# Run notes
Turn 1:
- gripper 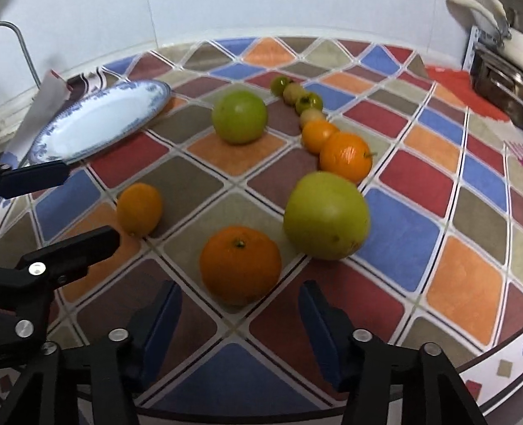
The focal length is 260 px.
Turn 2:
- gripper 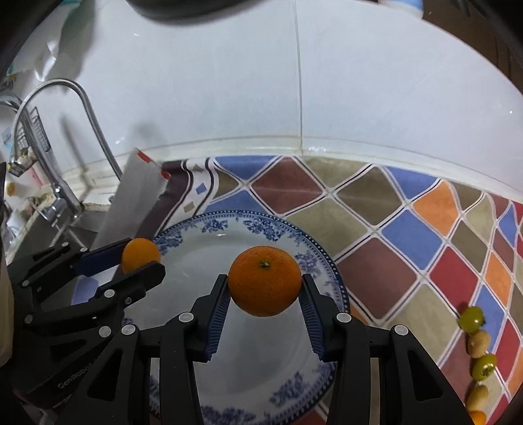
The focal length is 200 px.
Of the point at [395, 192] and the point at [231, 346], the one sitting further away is the point at [395, 192].
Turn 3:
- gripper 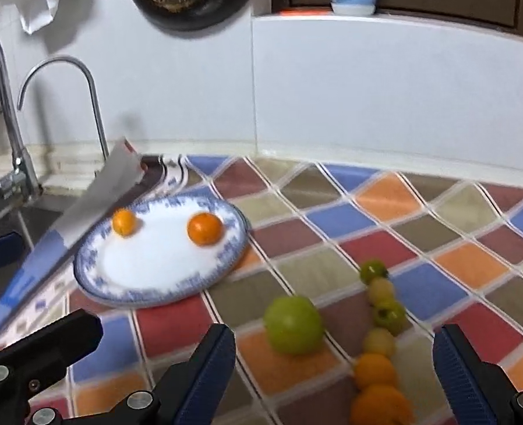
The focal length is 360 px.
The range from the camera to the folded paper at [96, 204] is 503 mm.
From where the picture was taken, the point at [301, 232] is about 425 mm away.
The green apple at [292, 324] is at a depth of 256 mm.
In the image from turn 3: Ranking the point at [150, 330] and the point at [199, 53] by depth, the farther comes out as the point at [199, 53].
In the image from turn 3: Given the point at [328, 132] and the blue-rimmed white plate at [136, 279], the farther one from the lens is the point at [328, 132].
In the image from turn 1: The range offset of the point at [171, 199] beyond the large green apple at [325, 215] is 62 mm.
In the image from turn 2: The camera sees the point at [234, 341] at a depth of 136 mm.
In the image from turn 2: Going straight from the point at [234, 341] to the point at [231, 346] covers 5 mm.
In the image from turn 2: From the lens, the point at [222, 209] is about 242 mm away.
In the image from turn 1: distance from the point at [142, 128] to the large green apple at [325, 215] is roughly 233 mm
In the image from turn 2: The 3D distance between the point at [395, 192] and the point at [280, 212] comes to 149 mm.
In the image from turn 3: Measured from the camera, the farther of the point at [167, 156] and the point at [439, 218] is the point at [167, 156].
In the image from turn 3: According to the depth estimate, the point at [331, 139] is 491 mm from the camera.
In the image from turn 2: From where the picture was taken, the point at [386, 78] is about 146 mm away.
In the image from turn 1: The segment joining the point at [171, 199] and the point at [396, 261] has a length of 164 mm.
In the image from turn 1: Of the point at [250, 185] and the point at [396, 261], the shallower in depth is the point at [396, 261].
